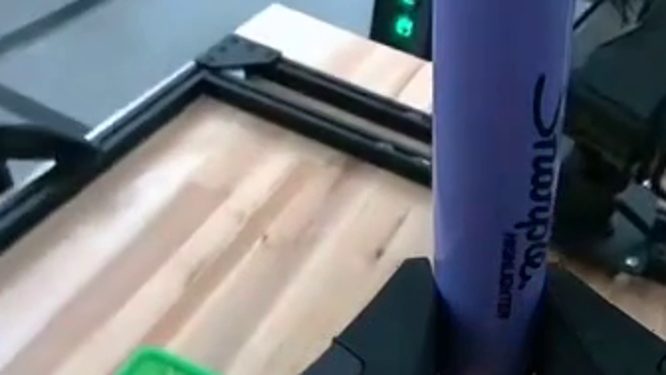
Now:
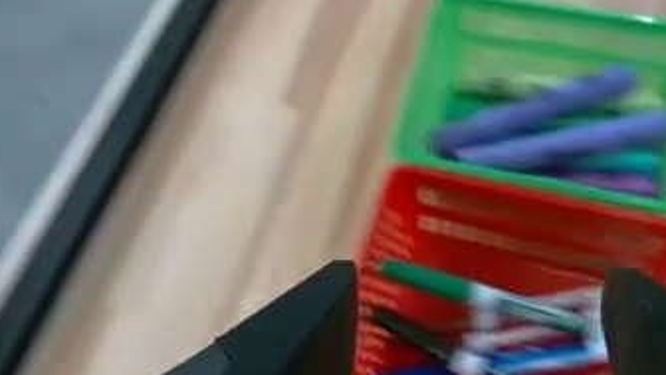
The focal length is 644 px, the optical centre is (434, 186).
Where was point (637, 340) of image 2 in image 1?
on the gripper
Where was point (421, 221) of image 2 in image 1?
out of view
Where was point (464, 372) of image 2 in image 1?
out of view
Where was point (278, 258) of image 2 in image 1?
out of view
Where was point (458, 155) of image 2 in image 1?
out of view
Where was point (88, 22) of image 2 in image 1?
out of view
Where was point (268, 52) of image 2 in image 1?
out of view
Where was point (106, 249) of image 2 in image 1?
out of view
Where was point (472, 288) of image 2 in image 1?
out of view
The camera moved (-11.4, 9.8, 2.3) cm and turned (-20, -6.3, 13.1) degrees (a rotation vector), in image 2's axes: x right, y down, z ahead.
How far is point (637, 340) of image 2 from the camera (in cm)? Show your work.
Same point in image 1: it moves with the camera, so can't triangulate
Depth ≈ 9.3 cm
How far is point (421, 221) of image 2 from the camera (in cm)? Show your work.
Same point in image 1: out of view, so can't triangulate
Depth ≈ 33.4 cm
